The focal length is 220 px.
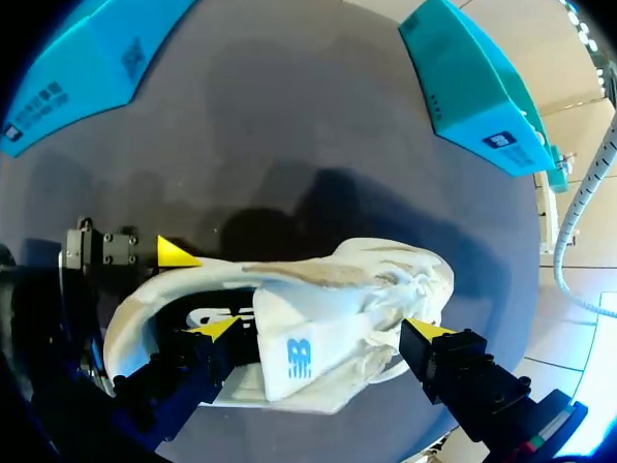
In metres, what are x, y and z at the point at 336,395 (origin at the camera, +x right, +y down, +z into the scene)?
(0.013, 0.085, 0.089)

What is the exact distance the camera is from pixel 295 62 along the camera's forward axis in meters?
0.208

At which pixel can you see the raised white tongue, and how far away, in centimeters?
[294,353], 8.6 centimeters

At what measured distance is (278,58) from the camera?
20.3 centimetres

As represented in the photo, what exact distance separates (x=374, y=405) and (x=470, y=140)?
1.394 ft

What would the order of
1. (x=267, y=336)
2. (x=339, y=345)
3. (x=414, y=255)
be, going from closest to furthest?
(x=267, y=336) < (x=339, y=345) < (x=414, y=255)

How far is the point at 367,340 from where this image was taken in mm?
119

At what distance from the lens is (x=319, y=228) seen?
20.5 cm

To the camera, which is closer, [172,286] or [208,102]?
[172,286]

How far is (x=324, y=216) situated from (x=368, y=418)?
278 mm

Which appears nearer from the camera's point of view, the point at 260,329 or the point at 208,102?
the point at 260,329

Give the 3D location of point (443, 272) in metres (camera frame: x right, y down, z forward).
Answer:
(0.123, 0.036, 0.169)

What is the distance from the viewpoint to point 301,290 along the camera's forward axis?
98mm

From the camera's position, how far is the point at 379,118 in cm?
23.6

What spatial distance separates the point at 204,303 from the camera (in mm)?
133

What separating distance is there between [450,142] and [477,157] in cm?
9.5

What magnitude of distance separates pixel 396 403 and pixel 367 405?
0.186ft

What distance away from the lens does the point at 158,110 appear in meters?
0.162
